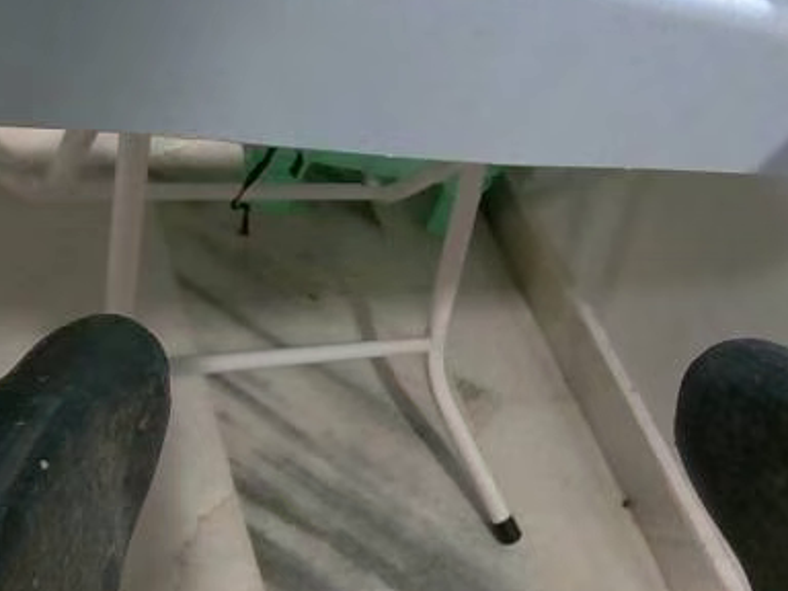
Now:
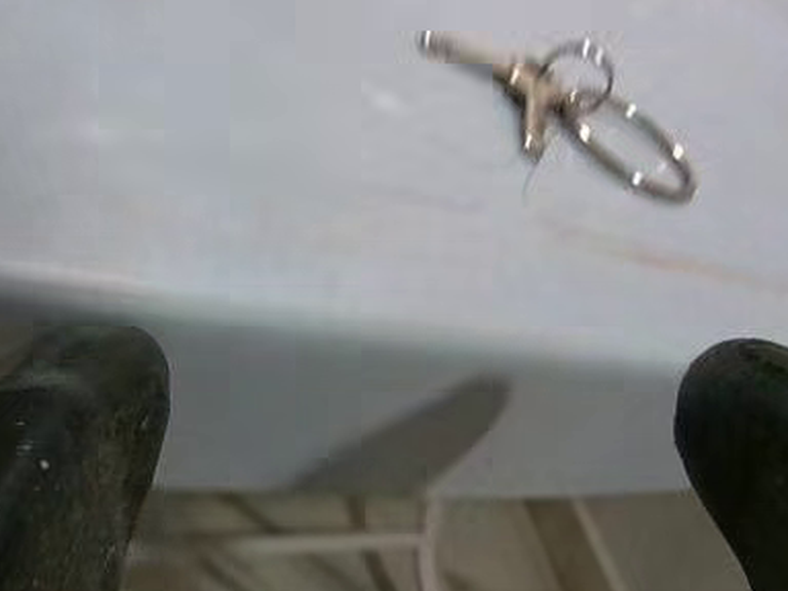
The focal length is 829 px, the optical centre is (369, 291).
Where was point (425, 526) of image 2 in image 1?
[433, 331]
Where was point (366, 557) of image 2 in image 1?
[376, 364]
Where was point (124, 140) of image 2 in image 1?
out of view
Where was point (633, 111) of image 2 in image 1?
out of view
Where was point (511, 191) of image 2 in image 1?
out of view
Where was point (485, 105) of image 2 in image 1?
out of view
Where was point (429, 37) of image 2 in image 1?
out of view
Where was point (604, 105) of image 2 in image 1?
out of view
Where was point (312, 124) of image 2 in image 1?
out of view
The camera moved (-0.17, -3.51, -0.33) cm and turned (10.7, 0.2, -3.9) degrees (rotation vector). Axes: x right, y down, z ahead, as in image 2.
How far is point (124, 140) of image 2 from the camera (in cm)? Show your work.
In image 1: out of view, so can't triangulate
Depth ≈ 13.0 cm
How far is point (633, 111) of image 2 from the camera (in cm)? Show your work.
In image 1: out of view, so can't triangulate
Depth ≈ 24.3 cm
